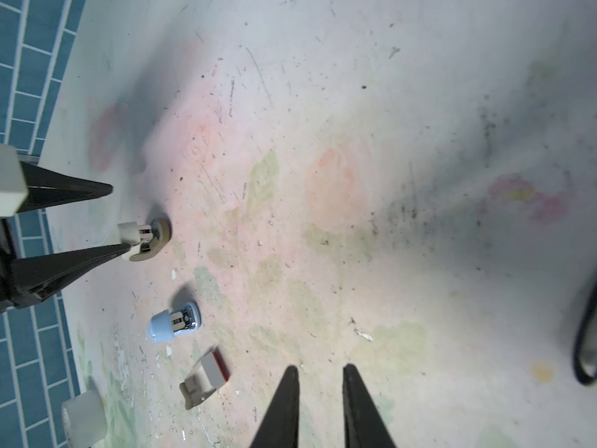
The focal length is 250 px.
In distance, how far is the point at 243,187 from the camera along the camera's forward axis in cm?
20.9

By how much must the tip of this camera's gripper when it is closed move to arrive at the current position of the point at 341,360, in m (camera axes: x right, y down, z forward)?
(0.022, 0.029, 0.067)

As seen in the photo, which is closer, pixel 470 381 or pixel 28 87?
pixel 470 381

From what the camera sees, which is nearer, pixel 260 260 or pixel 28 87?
pixel 260 260

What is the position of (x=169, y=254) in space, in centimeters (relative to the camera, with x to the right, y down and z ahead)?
(-14.4, 3.3, 29.5)

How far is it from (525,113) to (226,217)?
0.666 feet

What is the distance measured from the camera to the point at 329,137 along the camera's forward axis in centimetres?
15.7

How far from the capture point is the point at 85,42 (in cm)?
41.1

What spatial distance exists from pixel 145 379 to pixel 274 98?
39.6cm

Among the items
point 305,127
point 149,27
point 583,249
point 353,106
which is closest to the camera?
point 583,249

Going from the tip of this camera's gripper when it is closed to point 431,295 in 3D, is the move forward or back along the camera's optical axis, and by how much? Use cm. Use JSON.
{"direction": "forward", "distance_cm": 3.1}

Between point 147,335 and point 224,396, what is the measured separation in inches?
6.69

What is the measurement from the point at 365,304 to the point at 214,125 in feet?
0.61

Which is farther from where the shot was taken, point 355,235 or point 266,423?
point 355,235

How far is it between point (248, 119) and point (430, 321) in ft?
0.59

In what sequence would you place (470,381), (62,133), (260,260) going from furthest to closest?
1. (62,133)
2. (260,260)
3. (470,381)

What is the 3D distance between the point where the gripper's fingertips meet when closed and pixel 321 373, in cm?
9.0

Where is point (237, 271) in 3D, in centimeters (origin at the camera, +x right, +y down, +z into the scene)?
(-5.1, 3.9, 22.0)

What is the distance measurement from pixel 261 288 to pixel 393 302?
106mm

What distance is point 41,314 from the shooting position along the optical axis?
25.79 inches

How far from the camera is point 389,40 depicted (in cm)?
13.1

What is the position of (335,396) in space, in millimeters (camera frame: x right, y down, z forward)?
(25, 108, 163)

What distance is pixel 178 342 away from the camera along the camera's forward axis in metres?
0.30

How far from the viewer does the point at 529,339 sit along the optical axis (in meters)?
0.10

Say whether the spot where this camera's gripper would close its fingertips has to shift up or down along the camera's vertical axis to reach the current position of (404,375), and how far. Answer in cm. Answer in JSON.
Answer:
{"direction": "down", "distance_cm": 2.5}

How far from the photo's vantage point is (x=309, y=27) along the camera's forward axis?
162mm

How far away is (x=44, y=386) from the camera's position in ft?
2.03
